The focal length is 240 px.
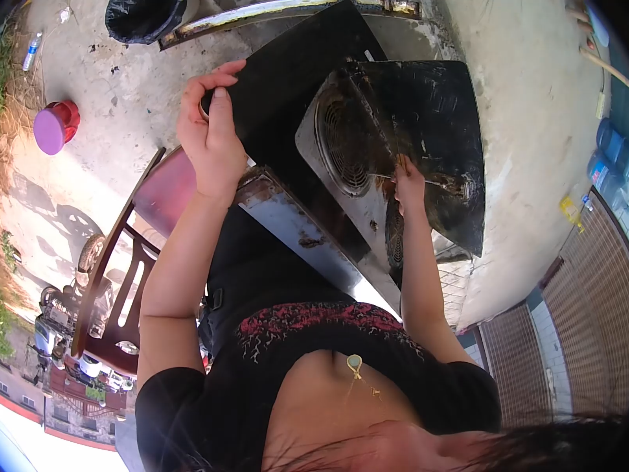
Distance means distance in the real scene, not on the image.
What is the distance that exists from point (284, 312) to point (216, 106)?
21.2 cm

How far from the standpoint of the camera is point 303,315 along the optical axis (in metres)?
0.244

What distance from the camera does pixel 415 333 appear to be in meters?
0.361

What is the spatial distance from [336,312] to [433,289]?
0.224 m

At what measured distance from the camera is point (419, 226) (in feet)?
1.335

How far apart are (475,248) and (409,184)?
0.412 meters

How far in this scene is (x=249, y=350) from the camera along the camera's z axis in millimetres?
197

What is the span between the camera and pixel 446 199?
592mm

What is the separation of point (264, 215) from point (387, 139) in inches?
19.91

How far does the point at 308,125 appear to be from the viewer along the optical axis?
377 millimetres

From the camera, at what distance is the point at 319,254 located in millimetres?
333

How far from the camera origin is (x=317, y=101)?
1.291 feet

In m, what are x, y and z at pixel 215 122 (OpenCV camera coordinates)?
(-0.077, -0.091, 0.167)

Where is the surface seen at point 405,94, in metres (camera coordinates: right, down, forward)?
(0.181, -0.274, 0.389)

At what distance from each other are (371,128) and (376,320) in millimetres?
497

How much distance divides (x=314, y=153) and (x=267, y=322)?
277 millimetres

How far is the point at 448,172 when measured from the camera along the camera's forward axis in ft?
1.603

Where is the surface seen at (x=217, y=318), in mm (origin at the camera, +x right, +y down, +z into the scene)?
(-174, 149, 394)
